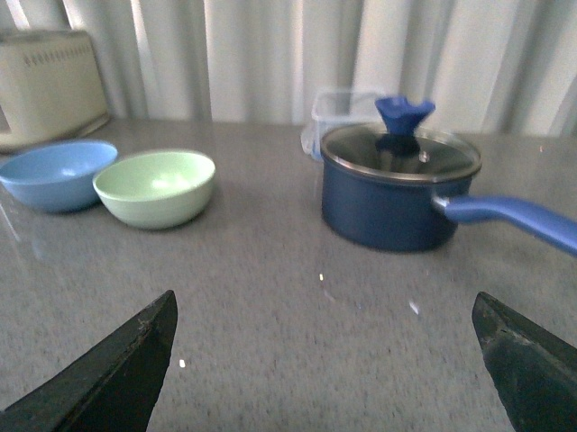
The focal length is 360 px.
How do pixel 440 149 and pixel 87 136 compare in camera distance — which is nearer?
pixel 440 149

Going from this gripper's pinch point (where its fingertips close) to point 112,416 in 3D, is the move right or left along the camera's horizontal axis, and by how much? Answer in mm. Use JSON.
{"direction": "left", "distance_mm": 43}

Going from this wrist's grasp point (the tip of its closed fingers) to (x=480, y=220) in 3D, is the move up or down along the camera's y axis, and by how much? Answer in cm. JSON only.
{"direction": "up", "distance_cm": 2.2}

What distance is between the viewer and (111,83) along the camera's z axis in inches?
30.81

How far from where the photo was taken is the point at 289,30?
2.280 feet

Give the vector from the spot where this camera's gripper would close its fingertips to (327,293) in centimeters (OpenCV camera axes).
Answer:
(2.7, 4.4, 22.4)

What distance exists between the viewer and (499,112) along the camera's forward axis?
0.723m

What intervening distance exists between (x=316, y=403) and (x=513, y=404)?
0.172m

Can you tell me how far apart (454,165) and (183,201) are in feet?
0.911

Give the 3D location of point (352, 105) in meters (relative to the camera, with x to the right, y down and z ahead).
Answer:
(0.132, -0.241, 0.752)

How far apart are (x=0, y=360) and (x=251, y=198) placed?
304 millimetres

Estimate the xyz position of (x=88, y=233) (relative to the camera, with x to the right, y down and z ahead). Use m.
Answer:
(-0.229, 0.015, 0.407)

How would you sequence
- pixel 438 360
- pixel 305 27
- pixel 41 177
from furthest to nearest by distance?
pixel 305 27, pixel 41 177, pixel 438 360

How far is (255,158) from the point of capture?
1.982ft

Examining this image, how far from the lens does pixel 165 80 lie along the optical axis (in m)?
0.763

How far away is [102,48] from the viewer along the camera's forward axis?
0.742m

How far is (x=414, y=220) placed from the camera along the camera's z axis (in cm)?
34.9

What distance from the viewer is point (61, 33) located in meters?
0.661

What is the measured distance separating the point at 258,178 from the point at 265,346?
1.013 ft

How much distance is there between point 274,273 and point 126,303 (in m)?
0.135

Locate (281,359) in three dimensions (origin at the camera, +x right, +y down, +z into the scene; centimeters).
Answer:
(-0.5, 10.3, 26.4)

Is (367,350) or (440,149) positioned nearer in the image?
(367,350)

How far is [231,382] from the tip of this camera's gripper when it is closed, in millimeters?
180

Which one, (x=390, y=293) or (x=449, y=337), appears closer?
(x=449, y=337)

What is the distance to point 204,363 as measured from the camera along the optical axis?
261 millimetres

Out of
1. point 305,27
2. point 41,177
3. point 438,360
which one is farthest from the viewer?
point 305,27

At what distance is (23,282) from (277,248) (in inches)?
9.62
